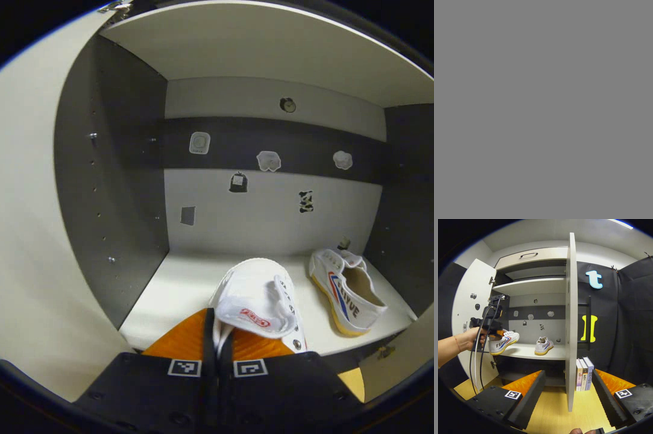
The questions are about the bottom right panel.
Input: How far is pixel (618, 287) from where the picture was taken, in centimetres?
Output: Roughly 81.8 centimetres.
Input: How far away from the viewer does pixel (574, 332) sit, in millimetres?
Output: Roughly 184 millimetres.
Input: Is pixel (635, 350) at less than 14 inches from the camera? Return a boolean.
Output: False
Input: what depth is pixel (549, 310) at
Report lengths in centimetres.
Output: Roughly 73.4 centimetres.
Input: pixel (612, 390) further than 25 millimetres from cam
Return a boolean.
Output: True
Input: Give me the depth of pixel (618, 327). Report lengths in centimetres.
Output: Roughly 84.4 centimetres.
